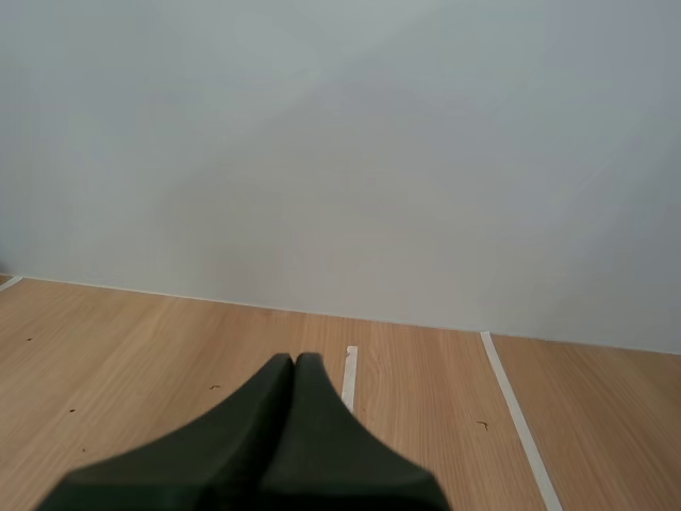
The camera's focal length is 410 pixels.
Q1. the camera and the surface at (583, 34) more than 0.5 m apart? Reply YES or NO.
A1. NO

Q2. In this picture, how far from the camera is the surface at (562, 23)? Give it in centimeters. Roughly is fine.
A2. 36 cm

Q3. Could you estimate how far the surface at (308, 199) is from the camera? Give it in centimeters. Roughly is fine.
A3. 46 cm

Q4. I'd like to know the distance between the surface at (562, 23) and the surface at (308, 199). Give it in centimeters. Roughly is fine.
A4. 29 cm

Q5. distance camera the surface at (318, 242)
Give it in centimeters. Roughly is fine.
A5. 48 cm

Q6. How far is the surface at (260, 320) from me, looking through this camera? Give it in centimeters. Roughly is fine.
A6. 50 cm

